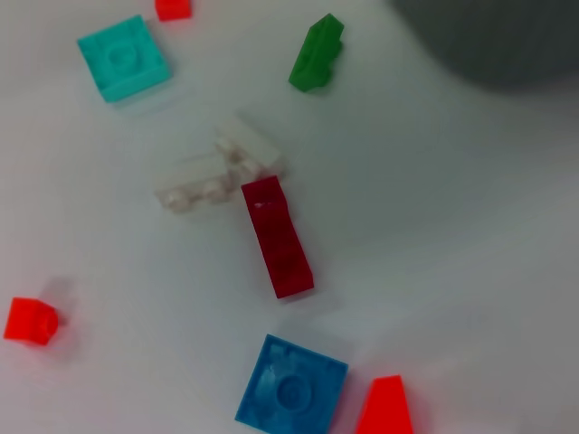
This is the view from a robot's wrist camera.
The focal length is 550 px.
Q: Quick check: width of the dark red block seen at [278, 236], in m?
A: 0.015
Q: please estimate depth for the blue block seen at [291, 384]
[m]
A: 0.201
Q: From the image, estimate how long the dark red block seen at [278, 236] really is. [m]
A: 0.051
Q: Find the depth of the dark red block seen at [278, 236]. [m]
A: 0.220
